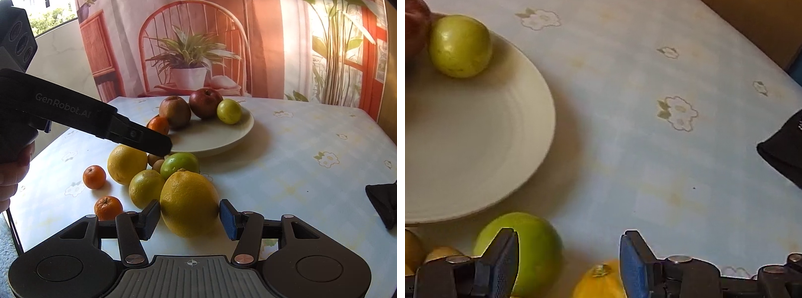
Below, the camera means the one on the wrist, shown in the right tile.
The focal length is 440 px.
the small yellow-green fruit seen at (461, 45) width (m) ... 0.05
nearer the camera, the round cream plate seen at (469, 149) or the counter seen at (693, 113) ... round cream plate
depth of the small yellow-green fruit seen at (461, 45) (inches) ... 12
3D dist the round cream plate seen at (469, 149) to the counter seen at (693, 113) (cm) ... 21
